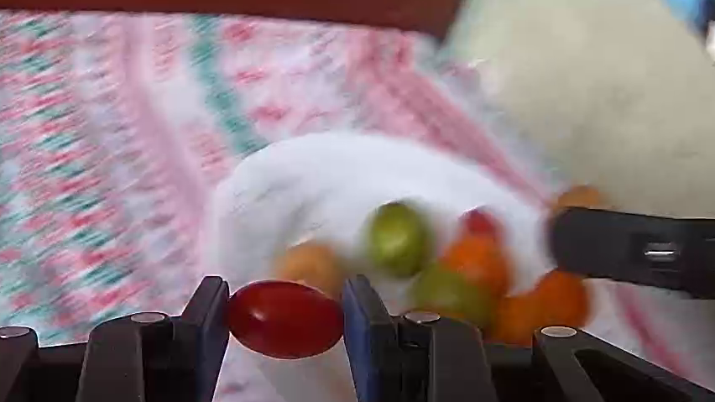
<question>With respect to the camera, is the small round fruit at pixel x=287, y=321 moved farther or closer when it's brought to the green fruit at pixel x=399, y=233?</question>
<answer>farther</answer>
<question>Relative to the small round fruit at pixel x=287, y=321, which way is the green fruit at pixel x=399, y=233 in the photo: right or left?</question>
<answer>right</answer>
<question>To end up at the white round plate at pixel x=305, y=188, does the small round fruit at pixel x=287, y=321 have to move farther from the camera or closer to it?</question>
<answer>farther</answer>
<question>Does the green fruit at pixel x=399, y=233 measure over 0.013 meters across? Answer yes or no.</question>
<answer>yes</answer>
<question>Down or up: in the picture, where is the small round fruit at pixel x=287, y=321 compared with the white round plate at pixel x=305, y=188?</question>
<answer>down</answer>
